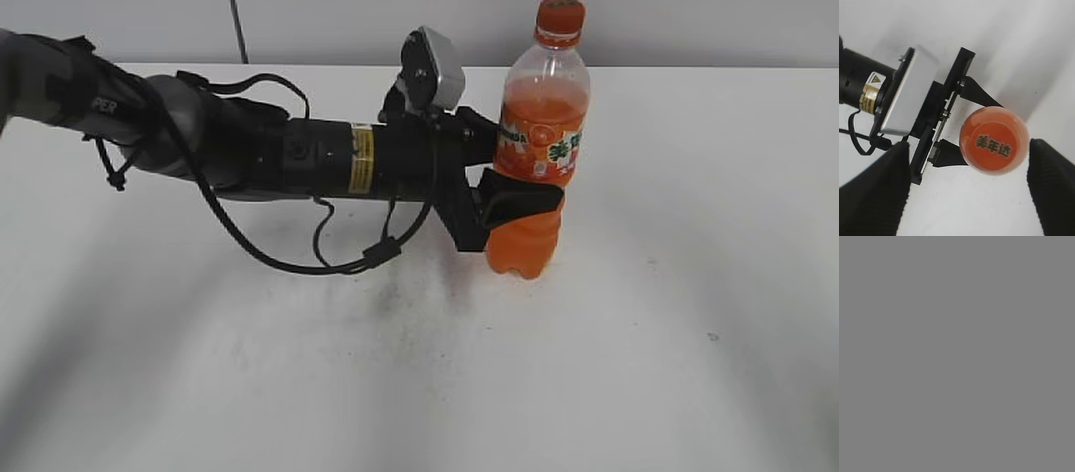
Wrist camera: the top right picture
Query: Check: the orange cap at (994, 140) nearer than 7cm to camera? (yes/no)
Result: No.
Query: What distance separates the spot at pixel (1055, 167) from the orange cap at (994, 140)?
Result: Close to 6.5cm.
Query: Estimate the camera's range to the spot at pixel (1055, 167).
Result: Roughly 8.9cm.
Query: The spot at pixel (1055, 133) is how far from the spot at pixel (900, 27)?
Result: Around 31.3cm, point to point.
